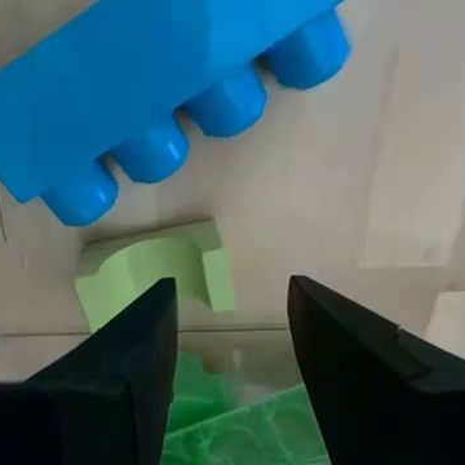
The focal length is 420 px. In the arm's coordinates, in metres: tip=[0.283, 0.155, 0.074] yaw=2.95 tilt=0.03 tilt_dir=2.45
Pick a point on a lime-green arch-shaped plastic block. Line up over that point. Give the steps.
Lime-green arch-shaped plastic block: pixel (180, 252)
Where the gripper would land: (212, 204)
Offset right in the picture ≈ -0.015 m
Offset up in the picture ≈ -0.018 m
Picture right, in the arm's axes = (cos(yaw), sin(yaw)) = (cos(2.95), sin(2.95)) = (-0.982, 0.190)
Picture up, in the arm's axes = (-sin(yaw), cos(yaw)) = (-0.190, -0.982)
Move = offset right × picture right + offset up × picture up = -0.015 × (-0.982, 0.190) + (-0.018) × (-0.190, -0.982) = (0.018, 0.015) m
Target = tip + move = (0.283, 0.155) + (0.018, 0.015) = (0.301, 0.170) m
Length of the move = √(0.018² + 0.015²) = 0.023 m
Lined up to begin with (within 0.02 m)? 0.023 ≥ 0.02, so no
